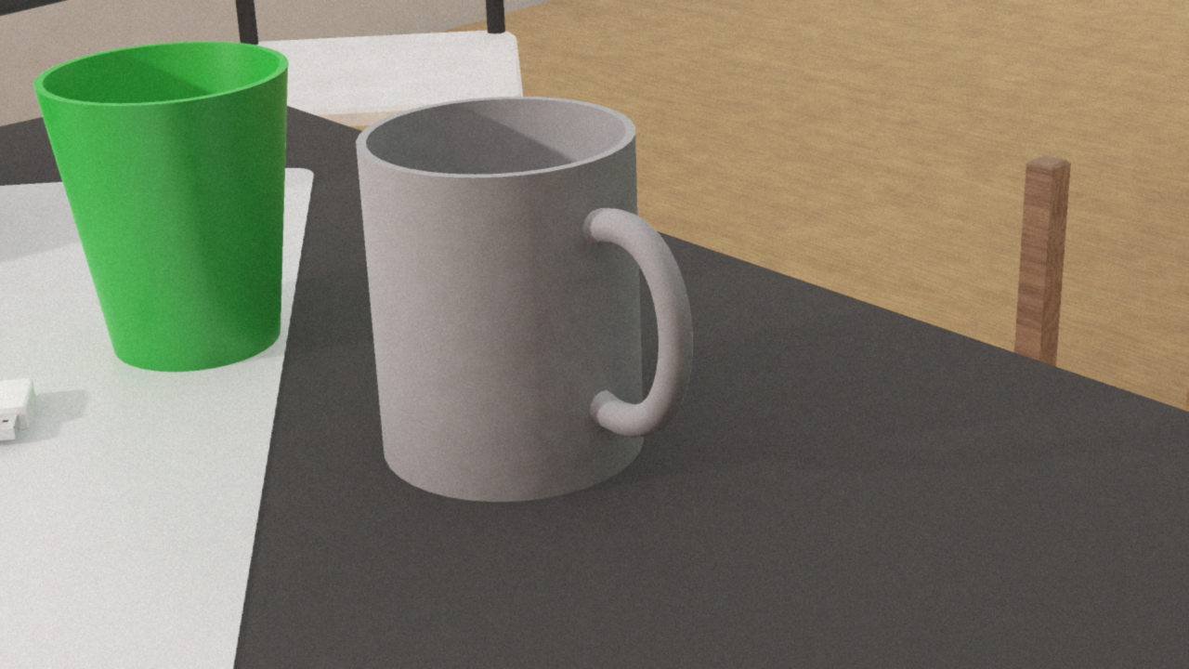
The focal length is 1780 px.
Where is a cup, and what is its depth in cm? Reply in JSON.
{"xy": [176, 194], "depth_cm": 60.9}
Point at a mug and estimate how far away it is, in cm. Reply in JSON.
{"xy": [515, 296], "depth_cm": 52.0}
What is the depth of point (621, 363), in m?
0.550
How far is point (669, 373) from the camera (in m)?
0.513
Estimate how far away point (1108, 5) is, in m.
4.772
